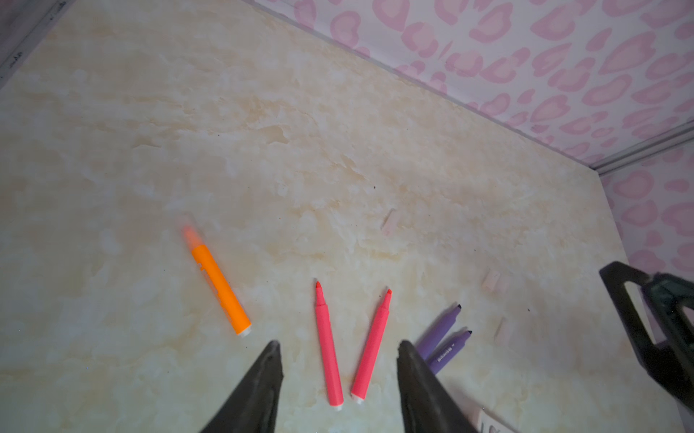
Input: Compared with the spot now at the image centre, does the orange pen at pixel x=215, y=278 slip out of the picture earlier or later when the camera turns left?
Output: later
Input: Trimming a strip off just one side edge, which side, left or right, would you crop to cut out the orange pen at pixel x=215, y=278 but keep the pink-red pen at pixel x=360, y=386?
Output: left
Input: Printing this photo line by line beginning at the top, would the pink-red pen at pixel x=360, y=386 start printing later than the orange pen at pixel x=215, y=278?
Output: yes
